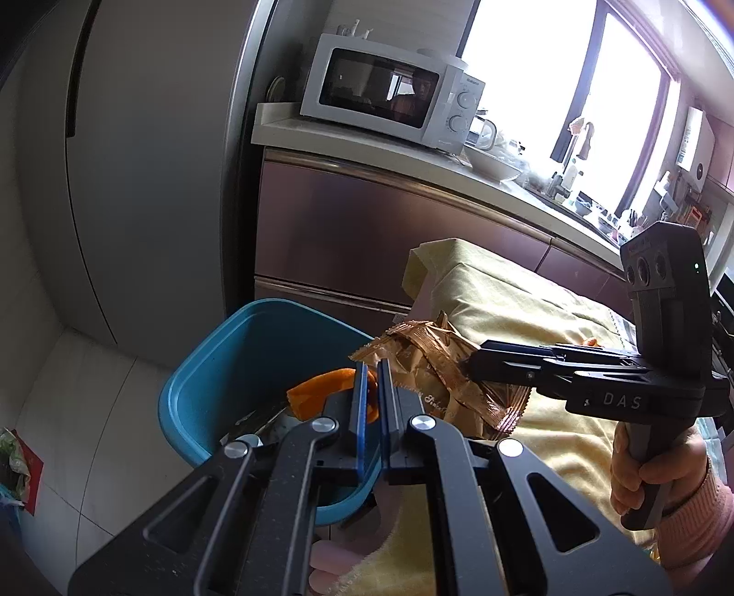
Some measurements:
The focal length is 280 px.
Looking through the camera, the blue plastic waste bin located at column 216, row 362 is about 9.8 inches away.
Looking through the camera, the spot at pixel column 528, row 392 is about 5.7 inches away.
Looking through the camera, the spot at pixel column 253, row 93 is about 16.0 inches away.
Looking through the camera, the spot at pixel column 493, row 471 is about 2.5 inches away.
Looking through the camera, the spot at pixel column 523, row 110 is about 37.7 inches away.
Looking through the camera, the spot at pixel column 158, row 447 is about 23.4 inches away.
